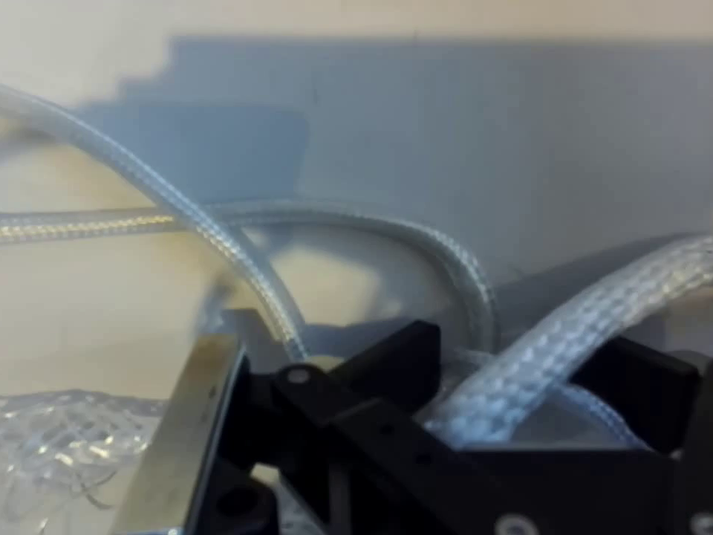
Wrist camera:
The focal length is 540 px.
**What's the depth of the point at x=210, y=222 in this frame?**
14.3 cm

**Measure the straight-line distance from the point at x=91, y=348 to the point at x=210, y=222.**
4.9 cm

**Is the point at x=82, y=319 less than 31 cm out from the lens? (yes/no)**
yes

